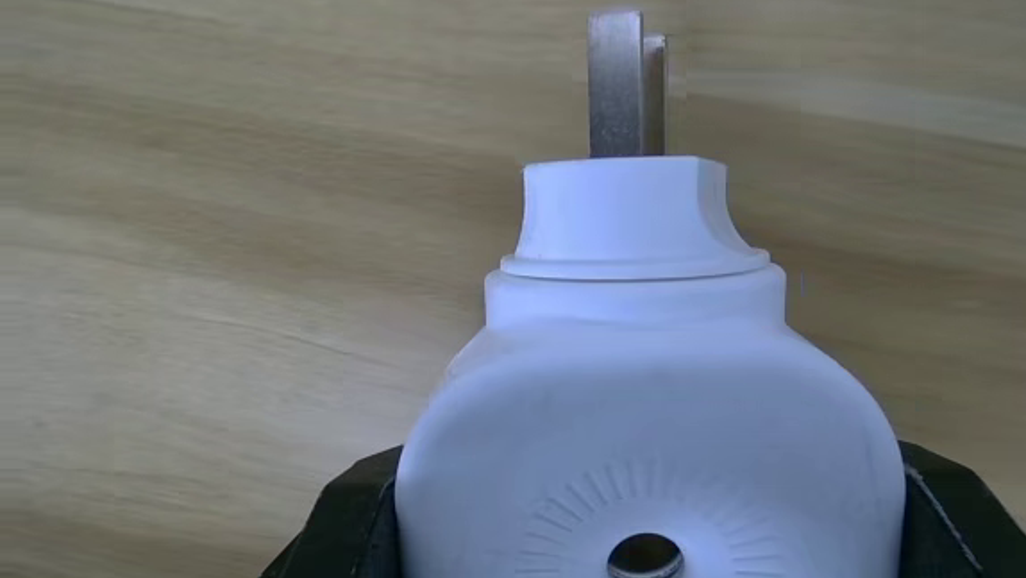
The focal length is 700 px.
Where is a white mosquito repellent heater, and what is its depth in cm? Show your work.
Location: (644, 561)
Edges: (433, 399), (871, 399)
Apparent span = 871 - 433 = 438 px
Real span ≈ 4.7 cm
Distance = focal length × real span / apparent span = 700 × 4.7 / 438 = 7.5 cm
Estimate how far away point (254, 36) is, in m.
0.108
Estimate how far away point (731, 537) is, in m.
0.076
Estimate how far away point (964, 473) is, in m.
0.079
